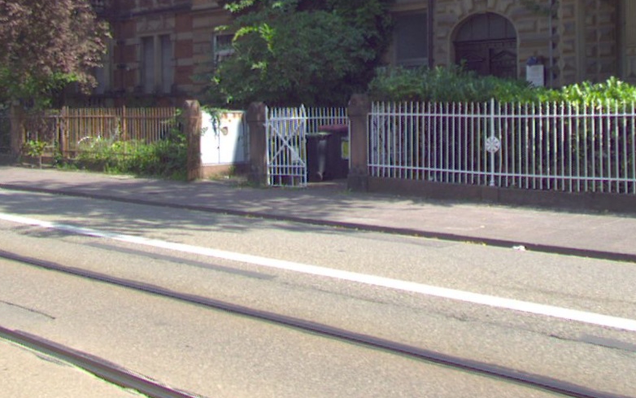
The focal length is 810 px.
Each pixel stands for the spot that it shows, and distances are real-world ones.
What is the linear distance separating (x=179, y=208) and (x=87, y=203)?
1760 millimetres

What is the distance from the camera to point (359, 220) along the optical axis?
10.5 m

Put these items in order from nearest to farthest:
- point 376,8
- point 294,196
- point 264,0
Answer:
point 294,196 → point 376,8 → point 264,0

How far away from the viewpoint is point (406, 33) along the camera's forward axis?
68.9 feet

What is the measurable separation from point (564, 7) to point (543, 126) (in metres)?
4.19

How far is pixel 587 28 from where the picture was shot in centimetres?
1540

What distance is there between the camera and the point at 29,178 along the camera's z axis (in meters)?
17.0

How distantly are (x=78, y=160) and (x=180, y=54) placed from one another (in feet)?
25.4

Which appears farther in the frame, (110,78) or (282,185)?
(110,78)

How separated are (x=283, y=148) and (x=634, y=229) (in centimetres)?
720

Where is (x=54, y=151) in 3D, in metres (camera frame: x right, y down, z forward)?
(-6.56, -1.15, 20.16)

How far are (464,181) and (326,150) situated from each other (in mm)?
4088

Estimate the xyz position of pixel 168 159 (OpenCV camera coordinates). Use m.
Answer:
(-3.21, -0.84, 17.39)

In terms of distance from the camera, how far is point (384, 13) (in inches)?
797

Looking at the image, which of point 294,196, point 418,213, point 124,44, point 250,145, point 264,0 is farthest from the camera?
point 124,44

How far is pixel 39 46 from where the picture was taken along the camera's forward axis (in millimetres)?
20231

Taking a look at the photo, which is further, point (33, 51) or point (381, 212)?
point (33, 51)

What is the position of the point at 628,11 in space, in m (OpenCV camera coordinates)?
(6.44, -3.75, 16.53)

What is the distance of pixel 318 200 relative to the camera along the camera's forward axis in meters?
12.5

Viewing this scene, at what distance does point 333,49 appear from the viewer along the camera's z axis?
18.2m

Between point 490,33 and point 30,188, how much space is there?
35.2 ft

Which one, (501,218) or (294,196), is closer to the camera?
(501,218)

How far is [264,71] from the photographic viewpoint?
17696 millimetres
